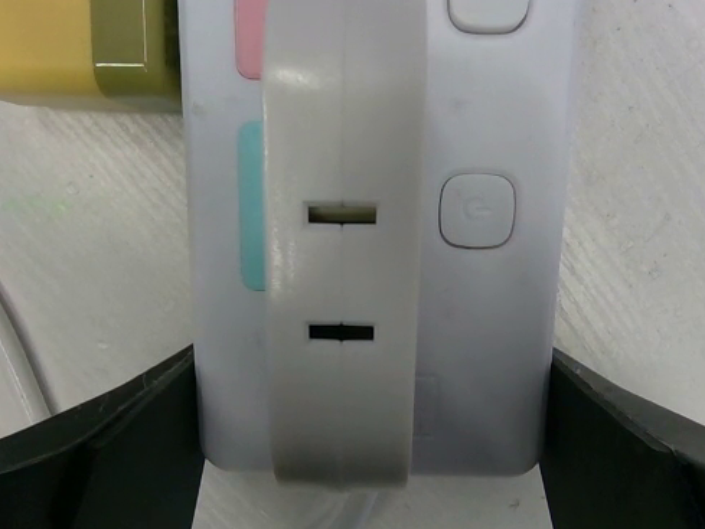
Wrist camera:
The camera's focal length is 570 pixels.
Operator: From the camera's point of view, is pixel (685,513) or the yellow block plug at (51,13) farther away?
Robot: the yellow block plug at (51,13)
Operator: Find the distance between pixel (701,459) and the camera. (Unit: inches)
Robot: 2.8 in
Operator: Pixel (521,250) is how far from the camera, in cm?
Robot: 11.1 cm
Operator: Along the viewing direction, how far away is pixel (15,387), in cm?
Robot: 14.9 cm
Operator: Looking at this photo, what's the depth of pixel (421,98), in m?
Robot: 0.087 m
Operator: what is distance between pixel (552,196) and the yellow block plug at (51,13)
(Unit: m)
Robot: 0.101 m
